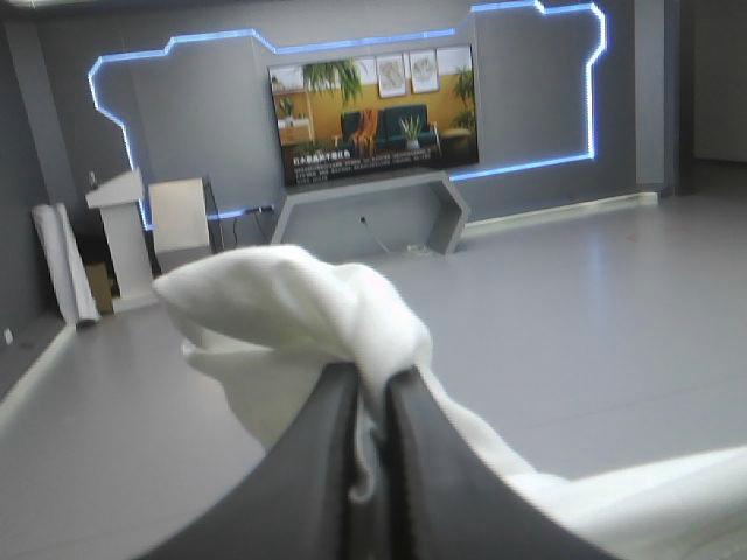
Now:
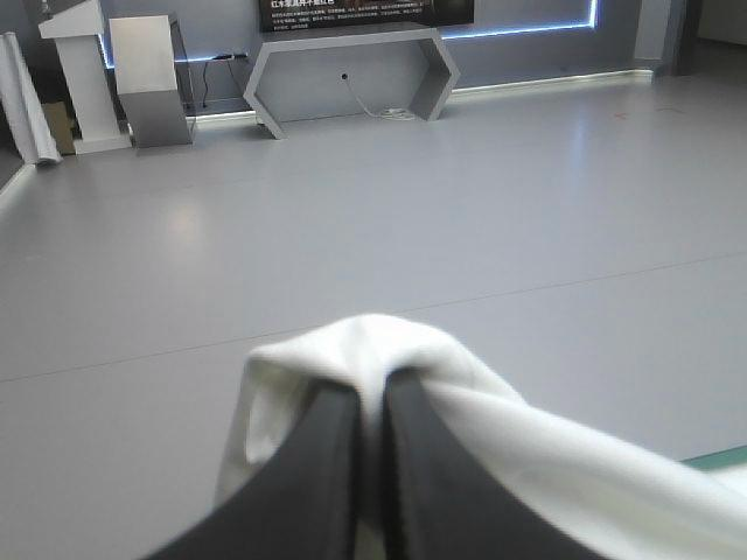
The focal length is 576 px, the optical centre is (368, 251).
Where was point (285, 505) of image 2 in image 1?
on the gripper
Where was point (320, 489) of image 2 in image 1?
on the gripper
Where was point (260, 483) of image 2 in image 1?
on the gripper
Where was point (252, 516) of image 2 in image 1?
on the gripper
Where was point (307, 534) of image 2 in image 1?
on the gripper
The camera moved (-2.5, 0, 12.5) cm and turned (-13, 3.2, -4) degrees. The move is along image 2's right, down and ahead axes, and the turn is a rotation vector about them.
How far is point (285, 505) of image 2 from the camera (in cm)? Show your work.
Same point in image 1: it moves with the camera, so can't triangulate
Depth by eye ≈ 6.9 cm
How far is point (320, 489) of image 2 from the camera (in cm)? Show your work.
Same point in image 1: it moves with the camera, so can't triangulate
Depth by eye ≈ 7.3 cm
